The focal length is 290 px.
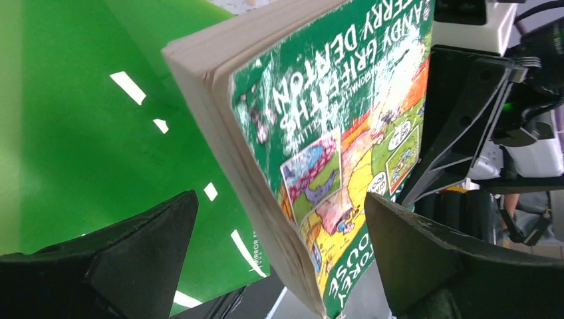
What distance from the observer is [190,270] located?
0.28m

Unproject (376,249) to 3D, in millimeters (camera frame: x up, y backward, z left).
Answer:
(-40, -130, -43)

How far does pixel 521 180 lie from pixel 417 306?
1.699 ft

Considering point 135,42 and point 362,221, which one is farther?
point 135,42

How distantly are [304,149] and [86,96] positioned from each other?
0.20 m

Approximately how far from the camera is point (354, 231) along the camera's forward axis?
0.18m

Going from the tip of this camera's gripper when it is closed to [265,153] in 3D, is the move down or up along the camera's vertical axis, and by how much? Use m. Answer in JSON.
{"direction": "up", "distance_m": 0.022}

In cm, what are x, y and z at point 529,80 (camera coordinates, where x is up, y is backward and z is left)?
(7.2, -24.8, -21.6)

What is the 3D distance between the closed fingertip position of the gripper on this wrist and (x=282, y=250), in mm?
34

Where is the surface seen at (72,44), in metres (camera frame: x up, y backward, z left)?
(0.093, -0.222, 0.165)

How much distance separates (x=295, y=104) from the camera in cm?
10.8

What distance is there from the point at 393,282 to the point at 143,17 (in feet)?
0.96

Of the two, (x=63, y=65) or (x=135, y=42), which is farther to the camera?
(x=135, y=42)

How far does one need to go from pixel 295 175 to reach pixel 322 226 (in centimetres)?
4.5

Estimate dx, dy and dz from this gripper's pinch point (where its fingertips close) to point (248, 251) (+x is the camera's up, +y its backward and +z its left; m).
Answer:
(-0.085, -0.183, 0.038)

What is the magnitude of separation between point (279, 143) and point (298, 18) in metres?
0.05

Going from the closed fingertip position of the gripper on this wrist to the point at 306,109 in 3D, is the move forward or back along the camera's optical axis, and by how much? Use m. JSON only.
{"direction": "back", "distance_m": 0.037}

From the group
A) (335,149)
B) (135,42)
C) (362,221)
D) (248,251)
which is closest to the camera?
(335,149)

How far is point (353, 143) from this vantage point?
0.15 metres

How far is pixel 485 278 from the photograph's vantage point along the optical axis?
0.197 ft

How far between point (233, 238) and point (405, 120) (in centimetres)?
22.4

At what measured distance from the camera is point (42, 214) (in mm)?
194

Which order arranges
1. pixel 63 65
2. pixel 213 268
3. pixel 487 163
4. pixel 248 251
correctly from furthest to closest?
pixel 487 163 > pixel 248 251 > pixel 213 268 > pixel 63 65

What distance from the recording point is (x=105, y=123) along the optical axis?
231mm

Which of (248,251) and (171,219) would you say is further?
(248,251)

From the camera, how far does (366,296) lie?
0.56 meters

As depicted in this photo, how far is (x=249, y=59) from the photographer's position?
0.292 feet
